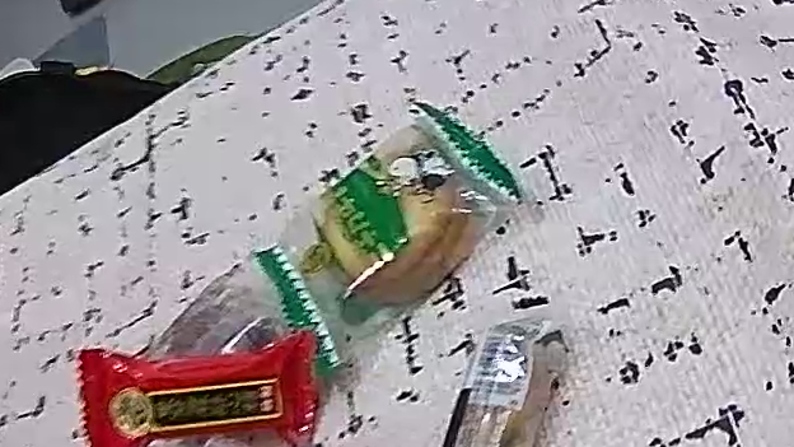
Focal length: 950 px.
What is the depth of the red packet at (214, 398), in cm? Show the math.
Real span: about 7.1 cm
Edge pixels: (81, 409), (317, 390)
Span in the image = sqrt((317 - 81)^2 + (409 - 390)^2) = 237 px
Depth = focal length * real span / span in the image = 950 * 7.1 / 237 = 28.5 cm
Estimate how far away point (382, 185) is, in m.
0.296
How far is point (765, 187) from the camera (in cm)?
24.2
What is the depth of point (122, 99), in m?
1.155
